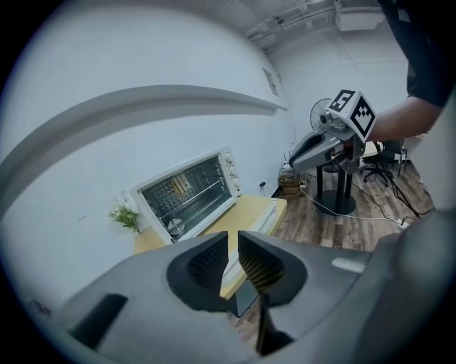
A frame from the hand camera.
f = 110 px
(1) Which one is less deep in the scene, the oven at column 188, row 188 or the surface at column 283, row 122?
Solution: oven at column 188, row 188
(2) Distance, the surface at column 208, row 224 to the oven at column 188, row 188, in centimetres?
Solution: 19.5
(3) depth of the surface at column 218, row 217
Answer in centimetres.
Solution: 46.6
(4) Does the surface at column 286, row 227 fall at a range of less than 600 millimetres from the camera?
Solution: No
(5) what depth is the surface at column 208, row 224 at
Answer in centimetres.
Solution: 39.9
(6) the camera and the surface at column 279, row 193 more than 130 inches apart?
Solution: No
